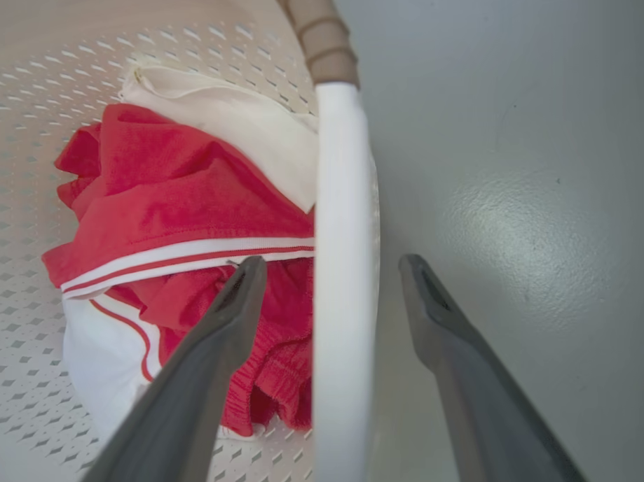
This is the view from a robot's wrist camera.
1. How far is it from pixel [242, 180] over to pixel [133, 95]? Report lengths in metres. Digits only.
0.080
2. How long would a straight line from pixel [161, 91] to pixel [160, 148] be? Report lengths in metres. Digits only.
0.035
3. Could you work out the distance between pixel [171, 224] and pixel [487, 408]? Report lengths in metres. Digits only.
0.149
